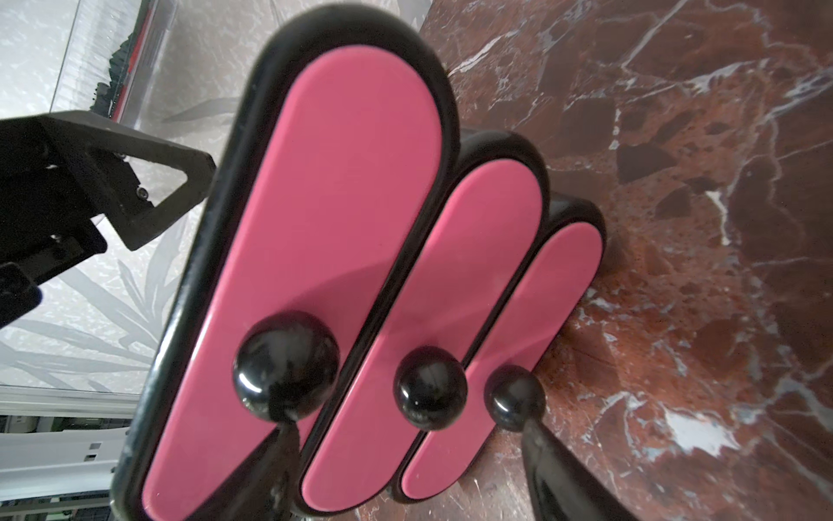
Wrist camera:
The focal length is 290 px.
Query: How far left or right of the fingertips is the black knob at (429, 382), in mm? Just the number. Count right as positive.
Result: 8
Query: fingertips to the black knob at (429, 382), forward component along the tool axis only, in mm? Just the number.
Result: 18
